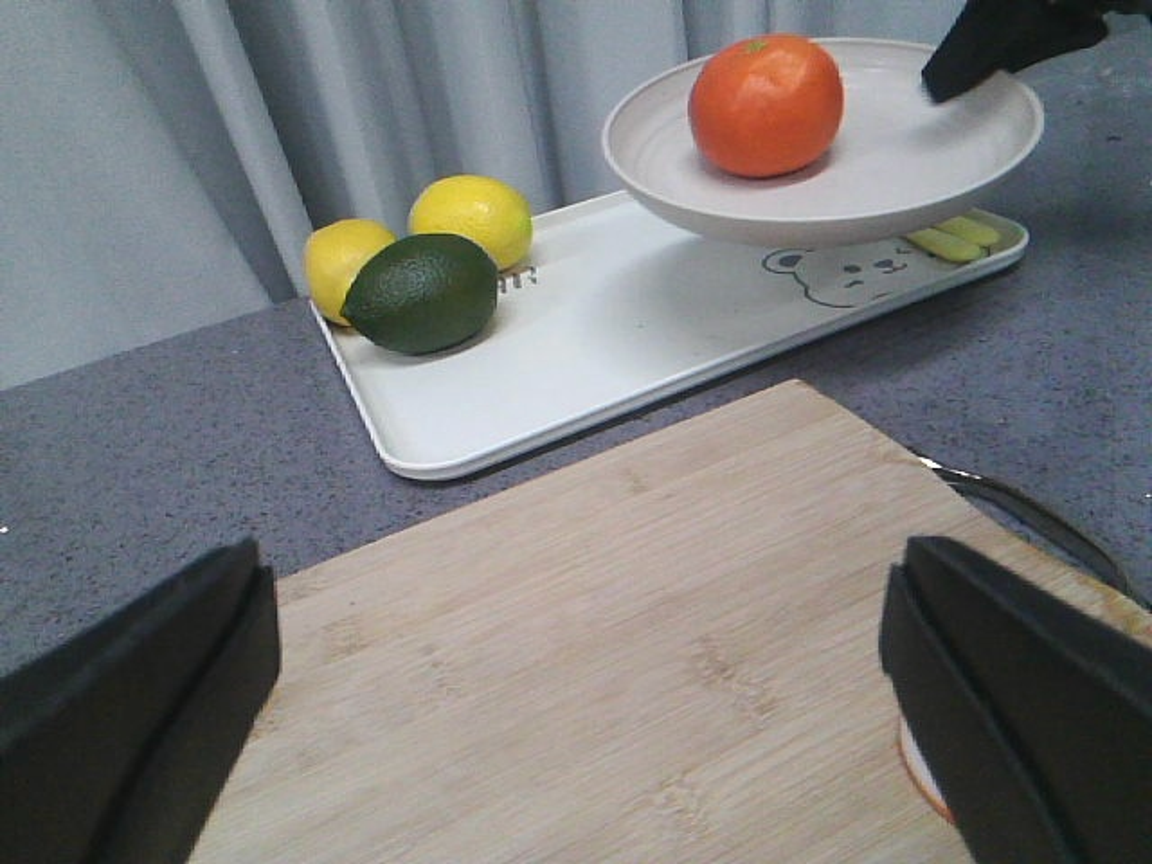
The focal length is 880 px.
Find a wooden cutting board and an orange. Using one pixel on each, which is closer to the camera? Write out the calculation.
Wooden cutting board: pixel (609, 661), depth ≈ 27.6 cm
Orange: pixel (765, 99), depth ≈ 39.4 cm
Compare the depths: 27.6 < 39.4
Closer: wooden cutting board
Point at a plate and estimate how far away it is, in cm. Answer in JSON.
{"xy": [909, 161], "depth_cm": 42.2}
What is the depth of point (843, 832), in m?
0.219
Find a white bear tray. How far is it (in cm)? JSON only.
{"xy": [630, 310], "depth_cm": 51.2}
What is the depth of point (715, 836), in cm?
22.3
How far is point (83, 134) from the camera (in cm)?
51.9
